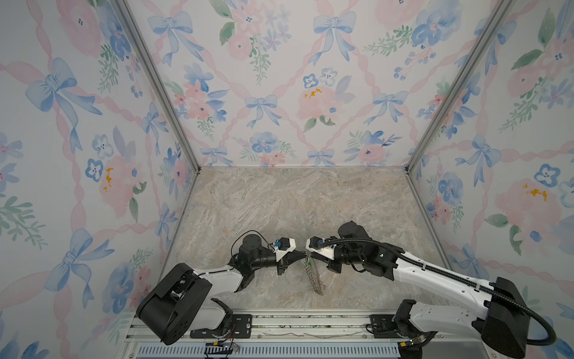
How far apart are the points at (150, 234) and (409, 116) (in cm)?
123.5
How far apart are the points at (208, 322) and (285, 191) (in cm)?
67.3
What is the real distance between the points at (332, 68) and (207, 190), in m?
0.799
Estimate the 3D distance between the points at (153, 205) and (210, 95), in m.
0.512
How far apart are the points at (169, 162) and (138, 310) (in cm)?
73.0
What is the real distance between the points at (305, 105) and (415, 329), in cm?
89.1
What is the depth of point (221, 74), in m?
0.892
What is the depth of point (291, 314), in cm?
79.4
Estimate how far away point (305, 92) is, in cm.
95.0
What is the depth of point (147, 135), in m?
0.853
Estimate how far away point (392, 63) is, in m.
0.854
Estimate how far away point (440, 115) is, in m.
0.986
